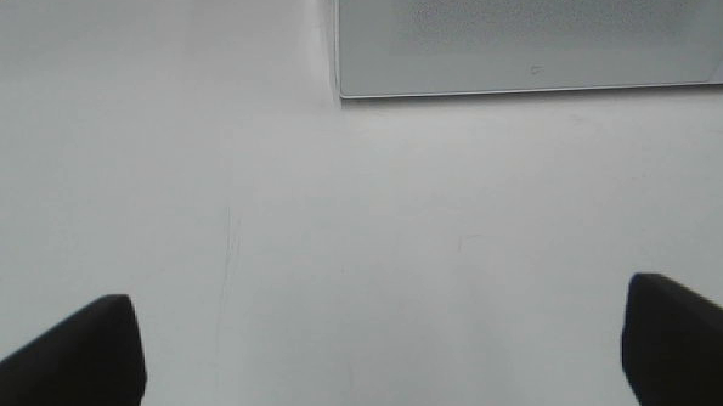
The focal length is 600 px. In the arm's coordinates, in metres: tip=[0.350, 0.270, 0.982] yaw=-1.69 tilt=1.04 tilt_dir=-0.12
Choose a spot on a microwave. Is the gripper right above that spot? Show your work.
Microwave: at (547, 0)
Spot straight below the gripper: below the picture
Offset right in the picture ≈ 0.132 m
Offset up in the picture ≈ 0.353 m
Picture right, in the arm's axes = (cos(yaw), sin(yaw)) = (cos(-1.69), sin(-1.69)) = (-0.119, -0.993)
Picture up, in the arm's axes = (-sin(yaw), cos(yaw)) = (0.993, -0.119)
Move = offset right * picture right + offset up * picture up = 0.132 * (-0.119, -0.993) + 0.353 * (0.993, -0.119) = (0.335, -0.173) m
New position = tip + move = (0.350, 0.270) + (0.335, -0.173) = (0.685, 0.097) m
Length of the move = sqrt(0.335^2 + (-0.173)^2) = 0.377 m
Lined up (within 0.02 m)? 0.377 >= 0.02, so no
